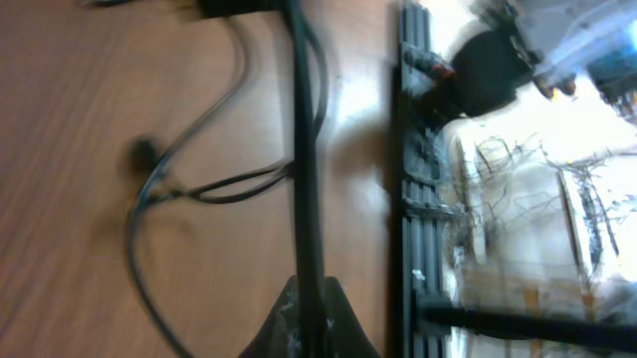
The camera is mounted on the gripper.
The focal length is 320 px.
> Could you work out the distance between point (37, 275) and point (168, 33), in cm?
roughly 24.7cm
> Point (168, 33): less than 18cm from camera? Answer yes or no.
no
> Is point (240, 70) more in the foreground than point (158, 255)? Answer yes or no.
no
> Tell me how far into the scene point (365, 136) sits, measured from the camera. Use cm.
roughly 41.1cm
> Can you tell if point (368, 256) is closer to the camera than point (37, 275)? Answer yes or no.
no
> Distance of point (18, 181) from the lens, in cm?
roughly 24.6cm
